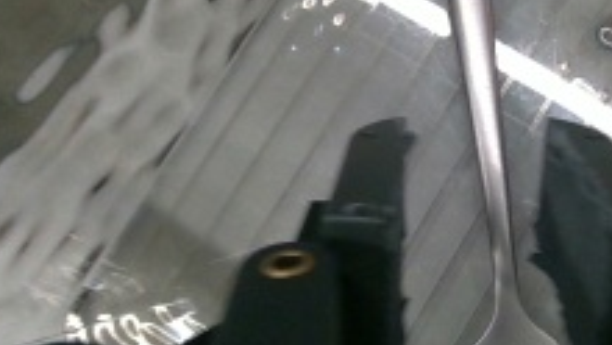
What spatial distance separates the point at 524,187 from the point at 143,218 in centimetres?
8.9

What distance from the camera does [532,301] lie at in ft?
0.431

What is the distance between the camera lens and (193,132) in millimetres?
151

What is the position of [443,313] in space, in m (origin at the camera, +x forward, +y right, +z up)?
(0.137, 0.031, -0.032)

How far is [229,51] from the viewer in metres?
0.145

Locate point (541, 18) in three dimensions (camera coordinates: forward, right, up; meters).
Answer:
(0.136, 0.056, 0.037)

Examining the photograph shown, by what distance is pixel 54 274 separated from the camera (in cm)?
13.7

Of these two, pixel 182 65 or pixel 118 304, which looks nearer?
pixel 182 65

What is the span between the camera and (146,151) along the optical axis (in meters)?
0.139

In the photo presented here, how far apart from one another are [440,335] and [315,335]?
0.269 feet

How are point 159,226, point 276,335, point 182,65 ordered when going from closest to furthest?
point 276,335 → point 182,65 → point 159,226

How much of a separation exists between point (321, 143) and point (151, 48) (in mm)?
45

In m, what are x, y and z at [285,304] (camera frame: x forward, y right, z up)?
(0.068, -0.002, -0.014)

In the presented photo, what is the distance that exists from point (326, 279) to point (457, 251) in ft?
0.241

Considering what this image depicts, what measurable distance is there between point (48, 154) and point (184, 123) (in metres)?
0.038

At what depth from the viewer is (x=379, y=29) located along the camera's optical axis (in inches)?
5.66

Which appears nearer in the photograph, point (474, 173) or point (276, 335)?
point (276, 335)

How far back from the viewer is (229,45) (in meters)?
0.143

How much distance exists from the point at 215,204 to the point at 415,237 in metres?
0.048

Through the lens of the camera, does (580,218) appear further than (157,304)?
No

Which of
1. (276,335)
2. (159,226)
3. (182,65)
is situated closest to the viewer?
(276,335)

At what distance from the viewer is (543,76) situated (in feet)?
0.443

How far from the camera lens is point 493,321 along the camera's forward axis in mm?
132
